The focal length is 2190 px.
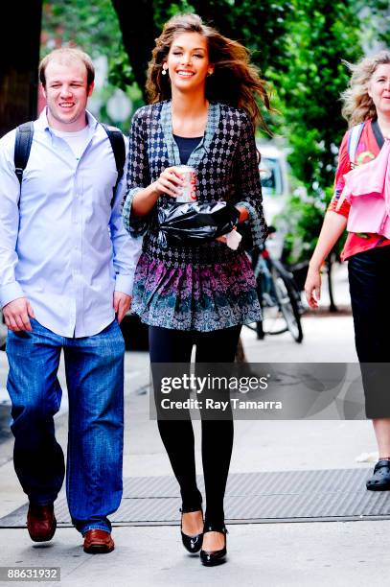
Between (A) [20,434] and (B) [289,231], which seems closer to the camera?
(A) [20,434]

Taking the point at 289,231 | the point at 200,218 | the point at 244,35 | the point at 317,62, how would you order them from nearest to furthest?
the point at 200,218
the point at 244,35
the point at 317,62
the point at 289,231

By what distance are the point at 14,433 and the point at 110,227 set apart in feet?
3.14

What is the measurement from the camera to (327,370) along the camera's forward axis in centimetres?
1773

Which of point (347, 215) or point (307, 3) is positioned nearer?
point (347, 215)

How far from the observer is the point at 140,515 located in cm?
950

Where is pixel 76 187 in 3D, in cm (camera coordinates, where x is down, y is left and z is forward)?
(-40, 45, 826)

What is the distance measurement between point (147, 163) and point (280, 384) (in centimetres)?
823

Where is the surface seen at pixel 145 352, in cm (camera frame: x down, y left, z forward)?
(56, 47, 2085)

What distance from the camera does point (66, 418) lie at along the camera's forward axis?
14087 mm

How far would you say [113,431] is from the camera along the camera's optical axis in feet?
27.8

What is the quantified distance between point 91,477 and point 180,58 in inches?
64.8

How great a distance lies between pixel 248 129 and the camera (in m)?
8.24

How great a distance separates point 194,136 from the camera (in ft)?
26.5

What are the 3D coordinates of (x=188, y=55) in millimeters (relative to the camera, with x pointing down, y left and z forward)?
(-874, 25, 8042)

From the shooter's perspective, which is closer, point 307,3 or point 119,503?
point 119,503

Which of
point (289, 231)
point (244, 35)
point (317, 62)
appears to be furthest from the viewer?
point (289, 231)

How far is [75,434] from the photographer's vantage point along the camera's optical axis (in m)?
8.50

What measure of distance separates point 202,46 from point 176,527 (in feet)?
6.96

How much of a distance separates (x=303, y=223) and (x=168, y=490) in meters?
17.7

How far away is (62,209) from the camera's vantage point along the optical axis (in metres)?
8.25

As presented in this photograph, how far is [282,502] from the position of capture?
9.76m

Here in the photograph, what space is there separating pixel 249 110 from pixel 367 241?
4.98 feet
